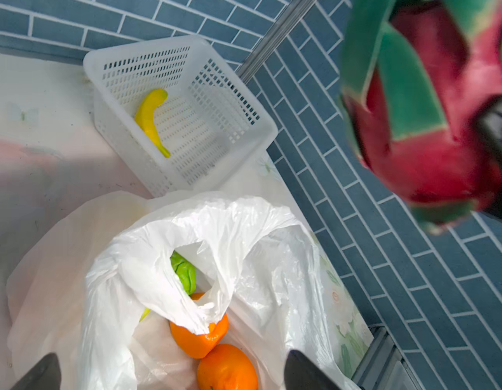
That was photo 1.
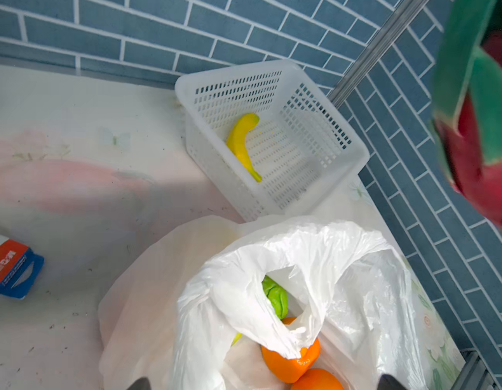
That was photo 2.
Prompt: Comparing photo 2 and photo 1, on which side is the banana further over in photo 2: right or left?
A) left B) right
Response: B

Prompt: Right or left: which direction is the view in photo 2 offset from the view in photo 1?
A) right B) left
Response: B

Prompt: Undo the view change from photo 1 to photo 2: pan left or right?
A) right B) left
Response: A

